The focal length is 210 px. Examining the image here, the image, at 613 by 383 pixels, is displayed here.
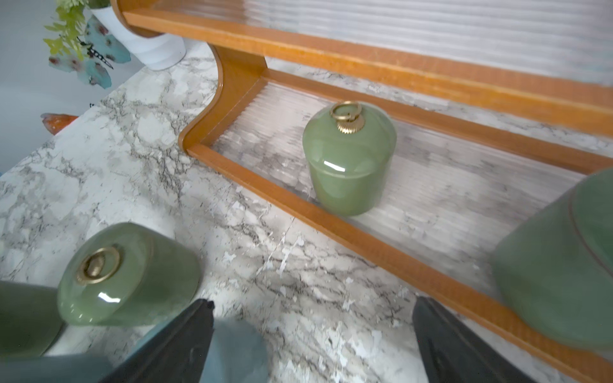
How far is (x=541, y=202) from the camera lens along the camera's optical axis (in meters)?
0.207

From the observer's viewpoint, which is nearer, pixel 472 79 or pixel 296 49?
pixel 472 79

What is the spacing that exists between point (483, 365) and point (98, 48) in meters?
0.735

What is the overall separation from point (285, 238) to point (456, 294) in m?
0.158

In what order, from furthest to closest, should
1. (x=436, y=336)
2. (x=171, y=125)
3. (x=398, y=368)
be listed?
1. (x=171, y=125)
2. (x=398, y=368)
3. (x=436, y=336)

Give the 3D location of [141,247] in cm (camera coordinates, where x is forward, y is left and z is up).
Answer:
(16.9, 13.2, -4.2)

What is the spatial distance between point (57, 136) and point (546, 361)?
717 mm

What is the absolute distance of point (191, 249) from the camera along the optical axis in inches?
9.83

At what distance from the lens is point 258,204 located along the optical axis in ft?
0.866

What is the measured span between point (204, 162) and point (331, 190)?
7.53 inches

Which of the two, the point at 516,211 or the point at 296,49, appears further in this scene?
the point at 516,211

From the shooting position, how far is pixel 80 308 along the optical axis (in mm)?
151

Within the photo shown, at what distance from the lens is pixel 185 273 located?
20.8cm

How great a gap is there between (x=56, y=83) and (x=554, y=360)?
2.644 ft

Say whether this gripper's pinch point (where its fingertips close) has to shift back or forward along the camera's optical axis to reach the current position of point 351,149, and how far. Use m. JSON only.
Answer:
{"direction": "forward", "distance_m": 0.062}

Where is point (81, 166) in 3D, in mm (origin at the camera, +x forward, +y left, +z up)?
(354, 375, 36)

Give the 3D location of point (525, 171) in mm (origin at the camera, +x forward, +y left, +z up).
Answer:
(224, -227, 18)

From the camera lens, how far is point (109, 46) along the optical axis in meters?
0.483

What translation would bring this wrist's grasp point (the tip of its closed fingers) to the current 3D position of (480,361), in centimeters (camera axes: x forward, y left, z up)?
(-3.4, -4.3, 0.6)

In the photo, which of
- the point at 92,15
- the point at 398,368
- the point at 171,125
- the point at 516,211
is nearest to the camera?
the point at 398,368

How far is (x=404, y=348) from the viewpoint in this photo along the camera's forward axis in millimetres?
174

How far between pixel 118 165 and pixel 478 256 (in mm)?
487

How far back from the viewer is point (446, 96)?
0.094m

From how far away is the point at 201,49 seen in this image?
483 millimetres

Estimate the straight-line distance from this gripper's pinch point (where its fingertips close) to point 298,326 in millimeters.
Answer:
119

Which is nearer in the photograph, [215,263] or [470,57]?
[470,57]

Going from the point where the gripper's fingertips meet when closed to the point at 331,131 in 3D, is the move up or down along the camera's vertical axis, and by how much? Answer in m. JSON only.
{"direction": "up", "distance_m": 0.093}
